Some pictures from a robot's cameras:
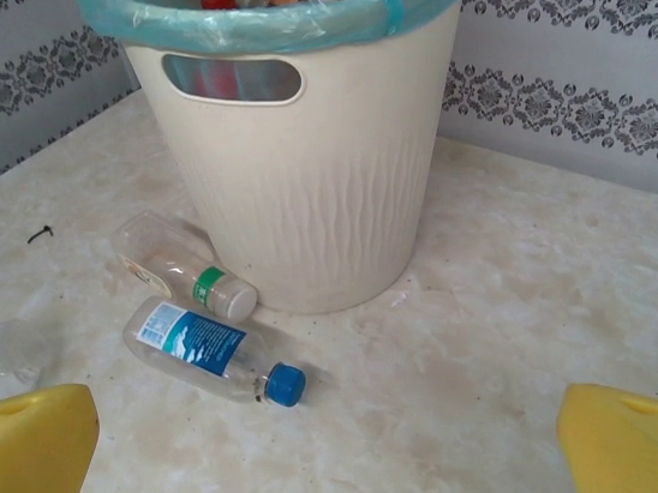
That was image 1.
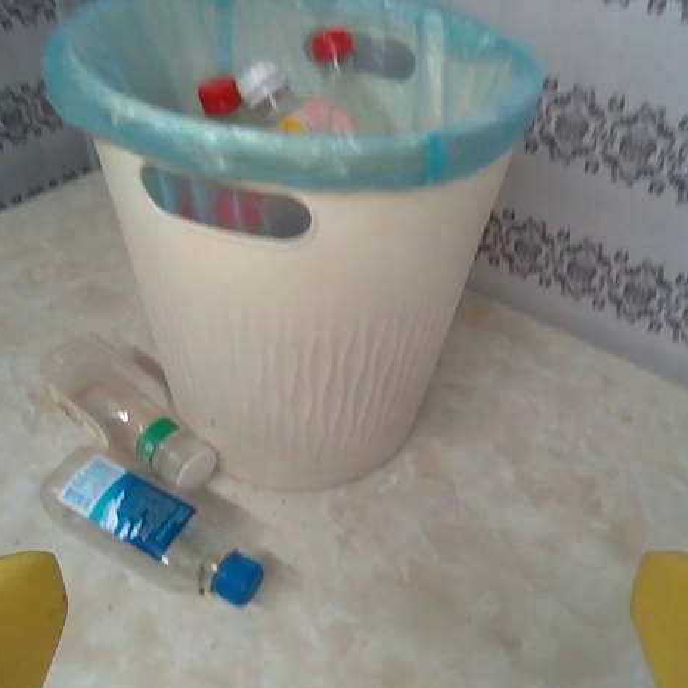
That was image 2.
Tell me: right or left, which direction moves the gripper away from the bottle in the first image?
right
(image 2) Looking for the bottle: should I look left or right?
left
